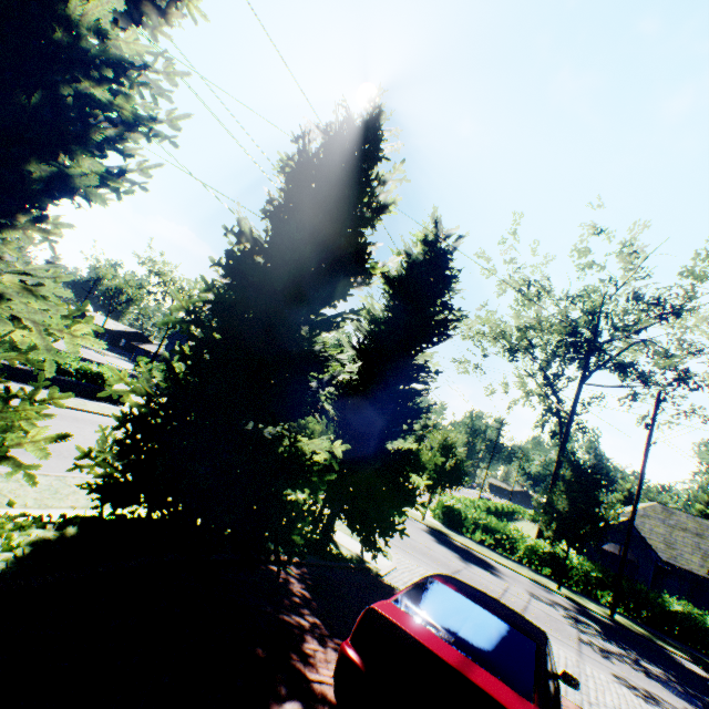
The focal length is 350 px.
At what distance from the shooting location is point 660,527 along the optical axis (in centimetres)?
2917

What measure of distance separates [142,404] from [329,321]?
13.2 ft

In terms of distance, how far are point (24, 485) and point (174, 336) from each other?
66.9m

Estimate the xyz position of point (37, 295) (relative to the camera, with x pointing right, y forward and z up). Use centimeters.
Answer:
(-334, 373, 62)

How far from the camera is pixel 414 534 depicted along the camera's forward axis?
62.5 ft

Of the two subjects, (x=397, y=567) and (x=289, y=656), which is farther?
(x=397, y=567)

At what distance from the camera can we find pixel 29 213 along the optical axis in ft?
14.3

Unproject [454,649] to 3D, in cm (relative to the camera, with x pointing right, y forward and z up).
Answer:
(94, 334, -278)

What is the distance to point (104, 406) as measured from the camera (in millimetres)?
19812

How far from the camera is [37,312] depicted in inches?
155

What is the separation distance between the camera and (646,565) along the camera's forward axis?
26.2 metres

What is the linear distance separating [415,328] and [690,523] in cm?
3476

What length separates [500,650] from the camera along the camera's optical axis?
11.4ft

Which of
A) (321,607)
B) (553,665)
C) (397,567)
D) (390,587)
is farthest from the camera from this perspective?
(397,567)

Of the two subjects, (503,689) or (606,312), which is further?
(606,312)

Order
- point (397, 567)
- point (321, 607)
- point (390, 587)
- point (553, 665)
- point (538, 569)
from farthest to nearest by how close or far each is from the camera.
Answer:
point (538, 569) > point (397, 567) > point (390, 587) > point (321, 607) > point (553, 665)

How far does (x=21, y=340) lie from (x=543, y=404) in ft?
114

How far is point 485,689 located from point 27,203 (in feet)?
20.1

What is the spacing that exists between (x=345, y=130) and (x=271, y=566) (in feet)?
32.1

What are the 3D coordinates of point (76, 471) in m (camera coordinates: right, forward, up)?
(-7.99, 10.21, -3.37)

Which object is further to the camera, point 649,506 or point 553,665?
point 649,506

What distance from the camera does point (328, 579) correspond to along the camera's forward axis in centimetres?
818

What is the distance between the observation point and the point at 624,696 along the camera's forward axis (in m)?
9.58
